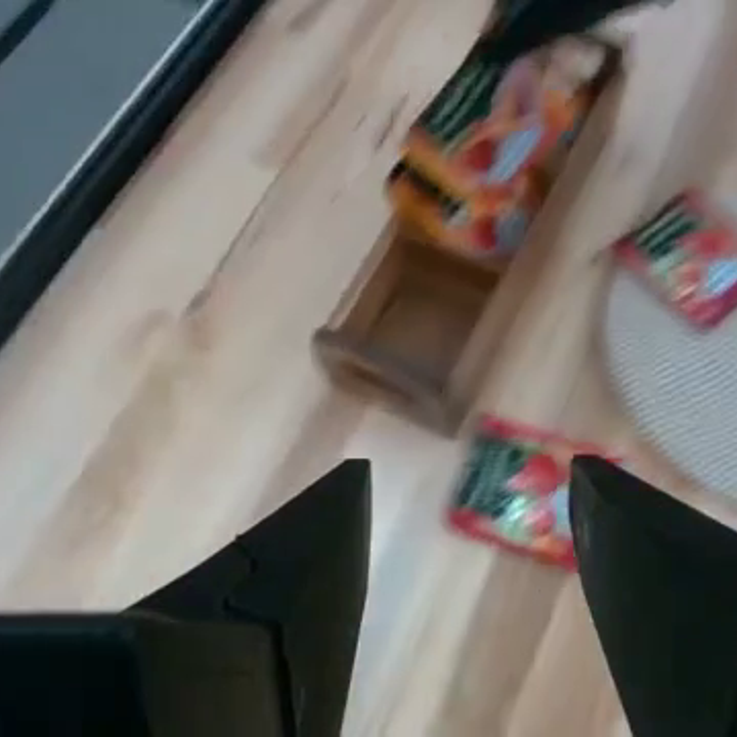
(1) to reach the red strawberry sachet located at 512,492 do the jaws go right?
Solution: yes
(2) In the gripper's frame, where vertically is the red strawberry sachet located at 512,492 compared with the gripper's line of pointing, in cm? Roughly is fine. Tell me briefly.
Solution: Jog 12 centimeters down.
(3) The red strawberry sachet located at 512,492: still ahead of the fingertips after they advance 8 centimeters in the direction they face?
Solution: yes
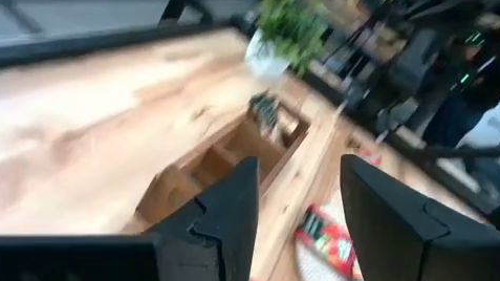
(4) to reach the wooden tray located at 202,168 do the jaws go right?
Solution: no
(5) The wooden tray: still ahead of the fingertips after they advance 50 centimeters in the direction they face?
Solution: no
